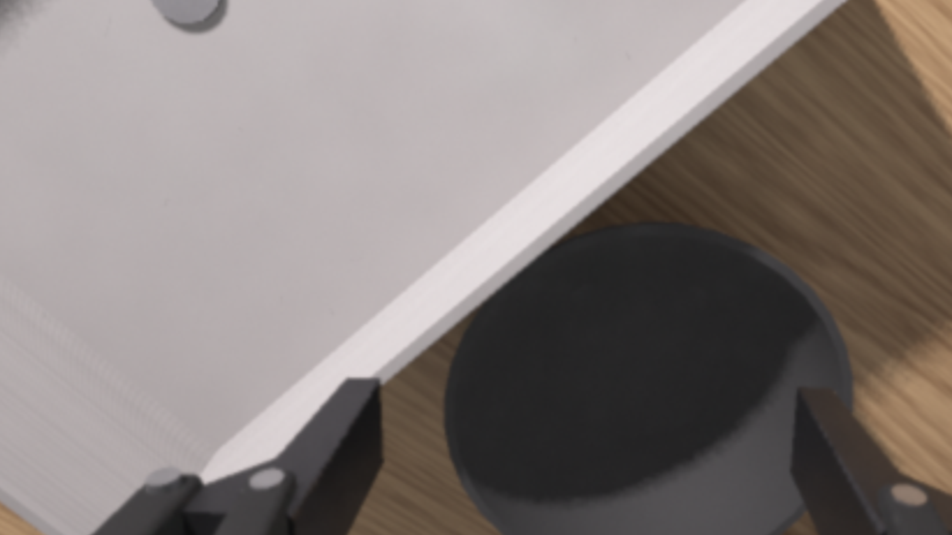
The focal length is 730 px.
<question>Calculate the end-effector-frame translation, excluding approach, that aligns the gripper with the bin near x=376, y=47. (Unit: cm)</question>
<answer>left 6.5 and up 7.3</answer>
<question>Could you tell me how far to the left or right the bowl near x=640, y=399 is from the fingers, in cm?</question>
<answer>right 1.8</answer>
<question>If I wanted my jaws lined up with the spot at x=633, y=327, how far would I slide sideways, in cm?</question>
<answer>right 1.5</answer>
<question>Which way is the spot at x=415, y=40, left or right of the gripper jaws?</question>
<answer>left</answer>
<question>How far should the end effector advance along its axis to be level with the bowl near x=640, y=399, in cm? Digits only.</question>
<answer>10.5</answer>
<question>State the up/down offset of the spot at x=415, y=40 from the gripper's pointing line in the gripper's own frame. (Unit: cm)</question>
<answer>up 7.5</answer>
